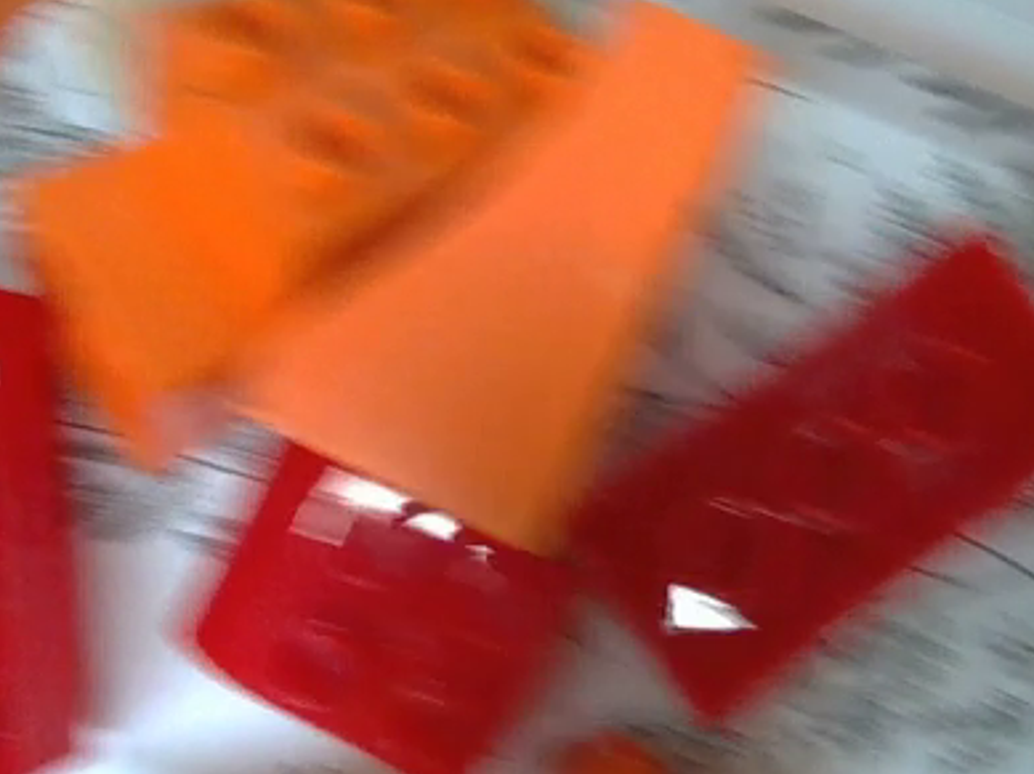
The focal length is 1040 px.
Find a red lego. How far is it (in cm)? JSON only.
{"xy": [772, 517], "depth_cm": 12.6}
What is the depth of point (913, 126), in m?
0.150
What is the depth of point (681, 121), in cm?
11.9
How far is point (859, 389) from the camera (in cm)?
12.6
